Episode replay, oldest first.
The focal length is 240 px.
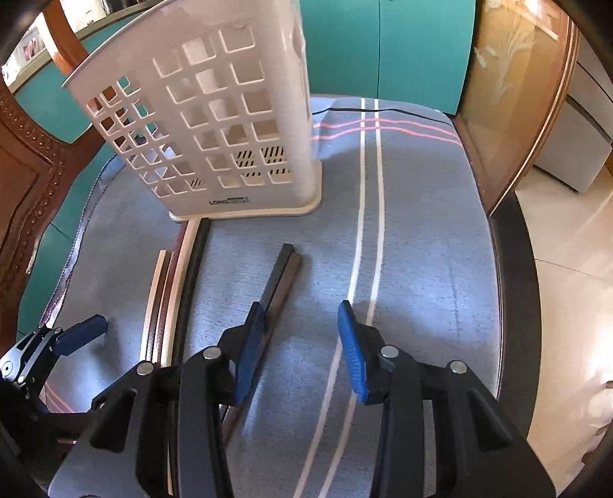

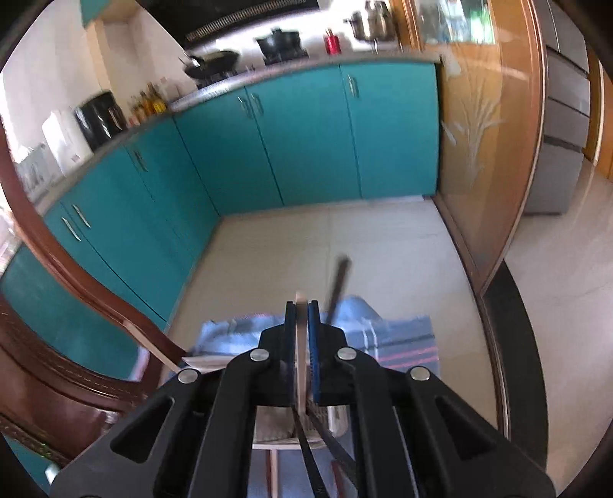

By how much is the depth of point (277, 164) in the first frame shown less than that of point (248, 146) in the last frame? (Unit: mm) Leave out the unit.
915
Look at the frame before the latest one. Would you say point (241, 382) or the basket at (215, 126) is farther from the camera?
basket at (215, 126)
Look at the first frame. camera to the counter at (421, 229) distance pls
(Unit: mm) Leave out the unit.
136
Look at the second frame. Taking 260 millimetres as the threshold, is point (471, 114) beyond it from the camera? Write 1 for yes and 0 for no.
1
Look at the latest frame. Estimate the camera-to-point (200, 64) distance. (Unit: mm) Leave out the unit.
799
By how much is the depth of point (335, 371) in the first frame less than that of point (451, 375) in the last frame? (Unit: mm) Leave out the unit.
462
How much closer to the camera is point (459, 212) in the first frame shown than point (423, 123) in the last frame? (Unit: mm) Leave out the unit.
712
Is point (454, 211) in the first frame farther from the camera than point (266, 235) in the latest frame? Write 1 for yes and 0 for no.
0
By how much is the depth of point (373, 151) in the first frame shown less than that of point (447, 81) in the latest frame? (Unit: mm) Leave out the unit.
475
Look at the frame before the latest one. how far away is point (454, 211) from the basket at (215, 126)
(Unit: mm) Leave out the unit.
156
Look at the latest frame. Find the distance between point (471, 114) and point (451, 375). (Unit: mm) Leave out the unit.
890
